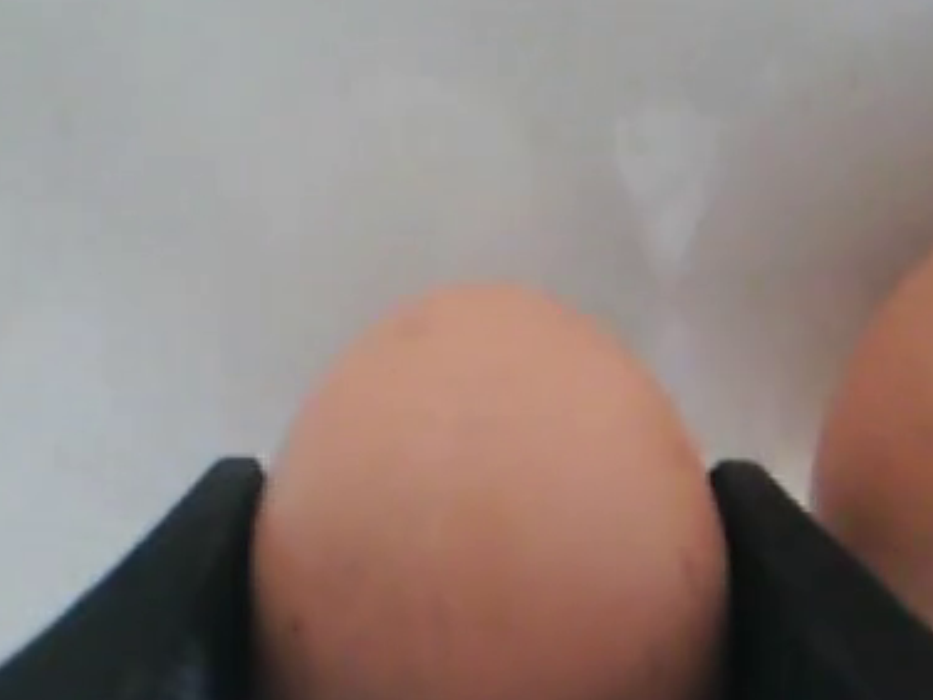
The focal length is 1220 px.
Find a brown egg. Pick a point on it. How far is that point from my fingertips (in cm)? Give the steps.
Where the fingertips would meet: at (488, 548), depth ≈ 12.0 cm
Brown egg: at (493, 572), depth ≈ 9.0 cm
Forward = object depth − fingertip depth = 9.0 − 12.0 = -3.0 cm
Right of the fingertips ≈ 0.1 cm
Down from the fingertips ≈ -0.6 cm
Straight-line distance = √(forward² + right² + down²) = √((-3.0)² + 0.1² + (-0.6)²) = 3.1 cm
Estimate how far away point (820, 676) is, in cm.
8.4
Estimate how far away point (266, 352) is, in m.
0.132
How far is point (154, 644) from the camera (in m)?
0.084
